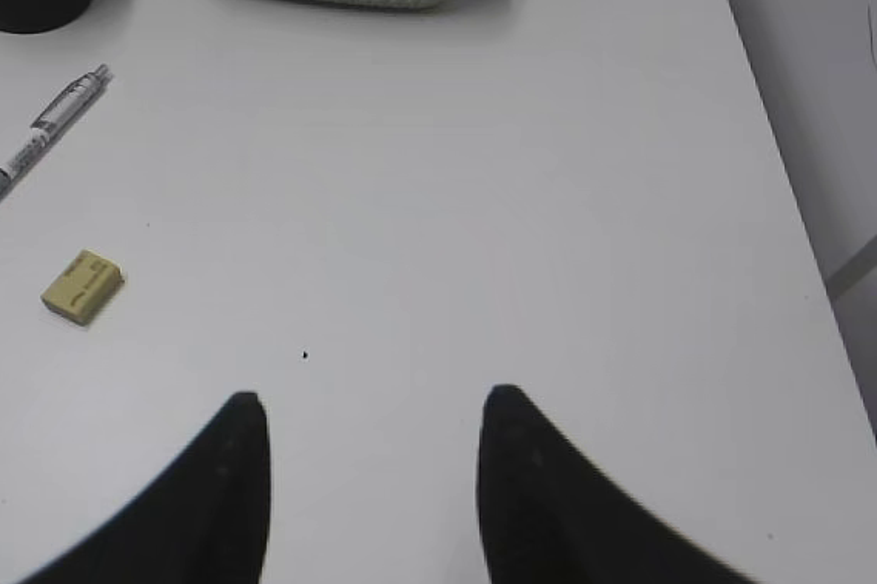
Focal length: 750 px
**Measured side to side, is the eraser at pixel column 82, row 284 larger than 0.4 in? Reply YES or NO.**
YES

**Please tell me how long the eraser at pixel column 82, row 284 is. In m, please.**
0.033 m

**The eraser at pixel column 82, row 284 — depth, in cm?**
35.3 cm

